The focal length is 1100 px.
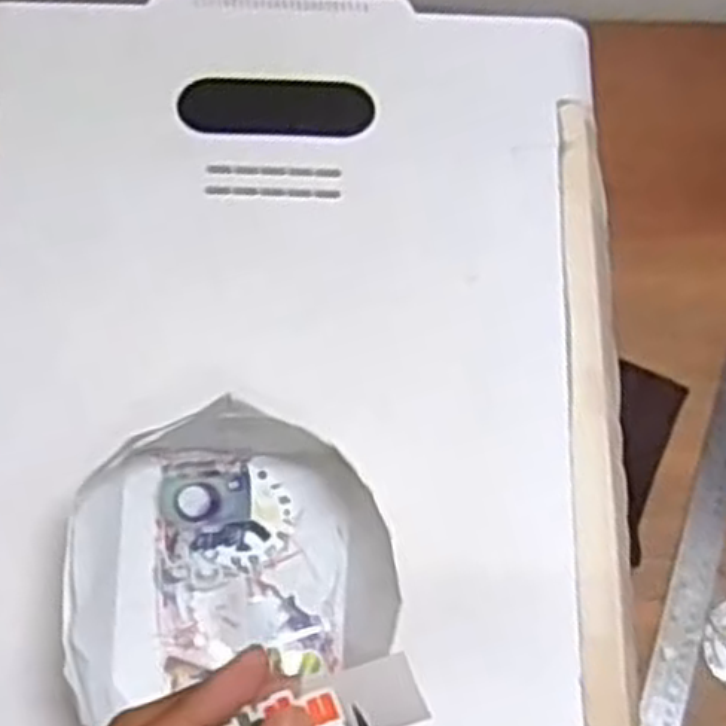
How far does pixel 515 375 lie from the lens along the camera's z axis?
25.18 inches

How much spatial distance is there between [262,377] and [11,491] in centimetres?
16.1

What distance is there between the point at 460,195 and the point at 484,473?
0.578 ft

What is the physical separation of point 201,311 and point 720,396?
40.0 centimetres

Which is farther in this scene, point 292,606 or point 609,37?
point 609,37

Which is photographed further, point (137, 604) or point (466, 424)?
point (466, 424)

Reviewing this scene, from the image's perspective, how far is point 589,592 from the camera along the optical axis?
1.930 feet

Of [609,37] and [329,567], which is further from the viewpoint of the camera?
[609,37]

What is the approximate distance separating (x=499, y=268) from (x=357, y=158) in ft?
0.371

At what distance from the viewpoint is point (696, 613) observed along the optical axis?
2.494 feet

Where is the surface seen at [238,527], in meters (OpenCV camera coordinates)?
(-0.066, 0.087, 0.575)

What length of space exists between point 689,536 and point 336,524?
0.319 metres

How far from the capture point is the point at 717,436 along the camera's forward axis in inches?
32.27

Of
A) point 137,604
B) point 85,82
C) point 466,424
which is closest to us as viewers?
point 137,604

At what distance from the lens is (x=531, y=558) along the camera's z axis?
599 millimetres

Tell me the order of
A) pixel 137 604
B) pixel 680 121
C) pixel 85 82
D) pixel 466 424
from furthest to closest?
pixel 680 121
pixel 85 82
pixel 466 424
pixel 137 604

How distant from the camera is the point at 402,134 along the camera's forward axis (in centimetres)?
70.5

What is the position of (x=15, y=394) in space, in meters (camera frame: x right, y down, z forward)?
(-0.200, 0.018, 0.620)

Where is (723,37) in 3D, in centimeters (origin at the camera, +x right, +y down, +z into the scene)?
(31.2, -28.0, 102.7)

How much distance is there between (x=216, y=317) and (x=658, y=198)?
421 millimetres

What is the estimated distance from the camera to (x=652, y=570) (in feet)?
2.512

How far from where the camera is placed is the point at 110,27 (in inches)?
28.36

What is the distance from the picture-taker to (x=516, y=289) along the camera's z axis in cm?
65.9
